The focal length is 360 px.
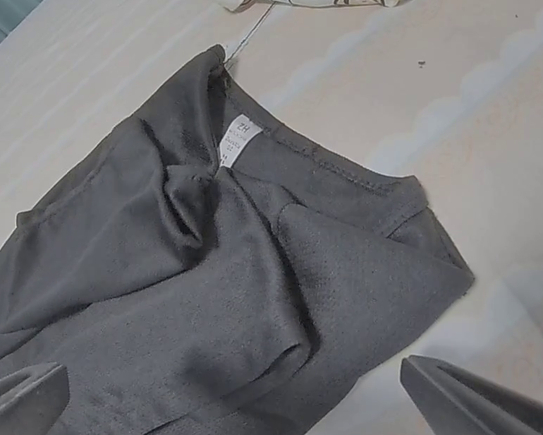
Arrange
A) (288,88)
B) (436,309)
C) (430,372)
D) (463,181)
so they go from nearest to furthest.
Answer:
(430,372) → (436,309) → (463,181) → (288,88)

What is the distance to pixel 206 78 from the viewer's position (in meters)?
0.206

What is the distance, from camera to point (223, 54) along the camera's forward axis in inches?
8.62

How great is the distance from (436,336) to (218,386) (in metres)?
0.077

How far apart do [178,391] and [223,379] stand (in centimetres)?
1.9

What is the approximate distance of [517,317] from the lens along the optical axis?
0.108 meters

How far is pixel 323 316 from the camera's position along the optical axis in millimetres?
124

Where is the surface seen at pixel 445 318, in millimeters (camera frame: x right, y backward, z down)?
(59, -119, 34)

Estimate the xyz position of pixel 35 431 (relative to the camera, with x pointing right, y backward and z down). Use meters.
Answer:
(-0.054, -0.070, 0.053)

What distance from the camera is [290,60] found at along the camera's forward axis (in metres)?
0.212

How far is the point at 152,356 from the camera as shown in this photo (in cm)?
14.2

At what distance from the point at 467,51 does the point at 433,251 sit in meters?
0.107

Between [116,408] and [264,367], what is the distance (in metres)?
0.068

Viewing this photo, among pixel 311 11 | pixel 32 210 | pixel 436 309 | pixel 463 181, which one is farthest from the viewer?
pixel 32 210

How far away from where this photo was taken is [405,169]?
15.1 cm

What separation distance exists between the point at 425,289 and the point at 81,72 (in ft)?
1.377

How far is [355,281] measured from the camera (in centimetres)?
12.1

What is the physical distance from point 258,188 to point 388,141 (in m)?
0.063

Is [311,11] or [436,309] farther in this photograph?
[311,11]

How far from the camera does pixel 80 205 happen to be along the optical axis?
0.229 metres

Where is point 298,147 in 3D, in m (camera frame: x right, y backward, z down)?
(0.014, -0.178, -0.034)

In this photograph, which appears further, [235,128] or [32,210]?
[32,210]
